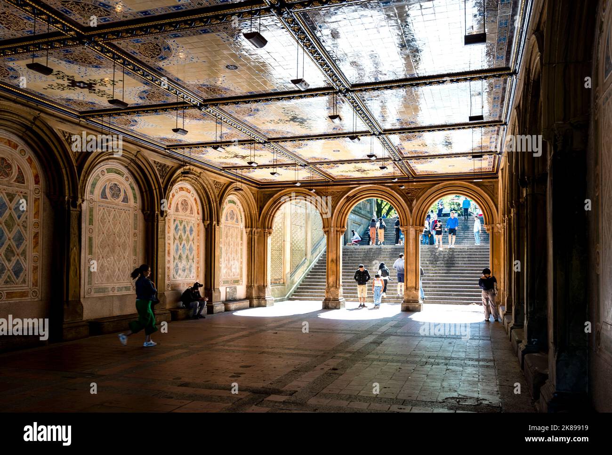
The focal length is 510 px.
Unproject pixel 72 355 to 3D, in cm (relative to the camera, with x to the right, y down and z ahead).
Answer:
(-410, 224, 888)

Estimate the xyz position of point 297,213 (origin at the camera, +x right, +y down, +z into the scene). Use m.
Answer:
(-0.37, -0.61, 22.64)

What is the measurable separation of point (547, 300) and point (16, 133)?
381 inches

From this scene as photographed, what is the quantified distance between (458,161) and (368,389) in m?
9.93

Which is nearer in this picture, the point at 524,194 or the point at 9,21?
the point at 9,21

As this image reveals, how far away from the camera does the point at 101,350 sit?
935cm

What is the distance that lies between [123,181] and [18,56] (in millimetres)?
5279

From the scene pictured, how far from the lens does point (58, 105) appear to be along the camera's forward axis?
10.0 metres

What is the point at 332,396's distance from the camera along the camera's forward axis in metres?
6.14

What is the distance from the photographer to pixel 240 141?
12.7 meters

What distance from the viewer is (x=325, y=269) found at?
23391 mm

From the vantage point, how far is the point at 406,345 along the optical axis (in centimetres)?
989

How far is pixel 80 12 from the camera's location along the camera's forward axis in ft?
20.8

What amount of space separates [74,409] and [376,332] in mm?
7368

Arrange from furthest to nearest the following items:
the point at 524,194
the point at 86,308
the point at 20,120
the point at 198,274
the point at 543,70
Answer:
the point at 198,274 > the point at 86,308 > the point at 20,120 > the point at 524,194 > the point at 543,70

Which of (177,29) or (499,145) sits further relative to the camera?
(499,145)

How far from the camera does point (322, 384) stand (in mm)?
6758

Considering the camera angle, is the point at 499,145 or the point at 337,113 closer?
the point at 337,113

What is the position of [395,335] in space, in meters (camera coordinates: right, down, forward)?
(1.98, 2.40, 11.27)

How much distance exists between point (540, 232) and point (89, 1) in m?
6.61

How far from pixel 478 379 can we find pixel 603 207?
3.81 m

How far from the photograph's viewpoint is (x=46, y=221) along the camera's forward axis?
34.2 feet

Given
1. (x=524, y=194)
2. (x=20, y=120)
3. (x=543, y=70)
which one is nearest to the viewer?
(x=543, y=70)
